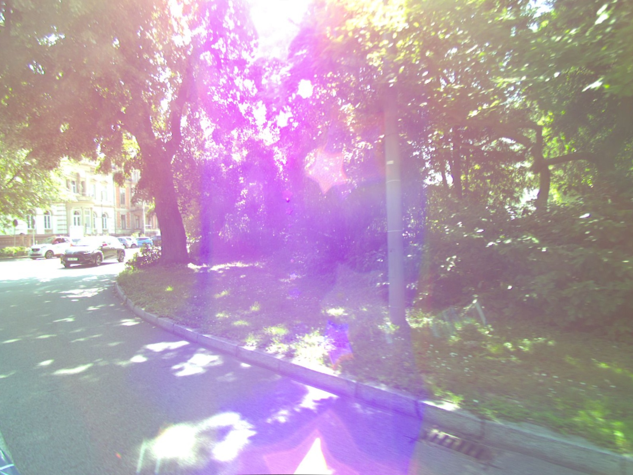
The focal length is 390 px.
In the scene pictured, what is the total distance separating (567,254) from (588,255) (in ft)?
0.67

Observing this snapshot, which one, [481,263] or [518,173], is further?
[518,173]

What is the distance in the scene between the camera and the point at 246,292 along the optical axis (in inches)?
353

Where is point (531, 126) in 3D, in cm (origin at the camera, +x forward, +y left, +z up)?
(672, -347, 177)

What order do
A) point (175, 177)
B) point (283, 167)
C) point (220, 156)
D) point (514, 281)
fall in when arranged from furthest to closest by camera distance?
point (220, 156), point (283, 167), point (175, 177), point (514, 281)

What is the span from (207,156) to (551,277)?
744 inches

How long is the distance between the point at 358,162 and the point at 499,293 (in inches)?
180

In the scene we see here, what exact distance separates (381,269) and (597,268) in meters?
4.44

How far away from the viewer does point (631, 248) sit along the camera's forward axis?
5228 millimetres

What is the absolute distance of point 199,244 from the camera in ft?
65.4

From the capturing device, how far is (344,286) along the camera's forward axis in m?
9.27

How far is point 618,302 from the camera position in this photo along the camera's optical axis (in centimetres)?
447

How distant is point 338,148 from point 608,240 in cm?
462

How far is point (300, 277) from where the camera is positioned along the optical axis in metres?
11.0

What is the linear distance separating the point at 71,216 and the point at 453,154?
55.4 metres

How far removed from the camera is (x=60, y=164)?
1737 cm

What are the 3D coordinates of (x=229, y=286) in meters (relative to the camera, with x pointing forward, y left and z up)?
(9.64, 2.16, -1.19)

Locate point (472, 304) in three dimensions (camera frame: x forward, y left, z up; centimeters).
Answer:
(625, -238, -99)

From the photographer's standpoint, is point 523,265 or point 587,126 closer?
point 523,265

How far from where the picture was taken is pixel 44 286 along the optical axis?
12.3 meters

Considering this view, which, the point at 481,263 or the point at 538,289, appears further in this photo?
the point at 481,263

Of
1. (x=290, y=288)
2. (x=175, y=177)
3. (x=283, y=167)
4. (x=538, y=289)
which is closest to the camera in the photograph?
(x=538, y=289)

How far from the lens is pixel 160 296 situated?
8.38 m
